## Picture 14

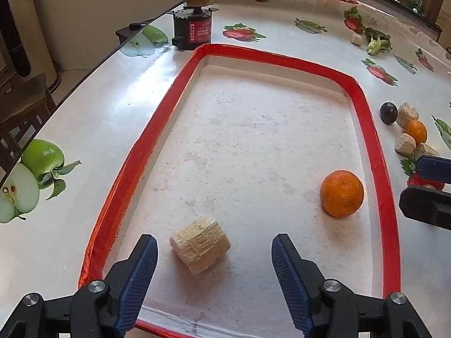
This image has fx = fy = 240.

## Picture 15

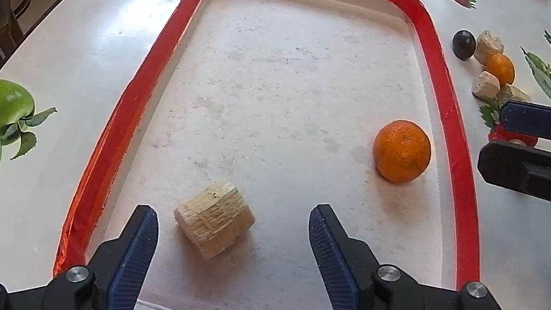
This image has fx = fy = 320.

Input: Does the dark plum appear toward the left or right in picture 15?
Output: Right
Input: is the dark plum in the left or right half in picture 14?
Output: Right
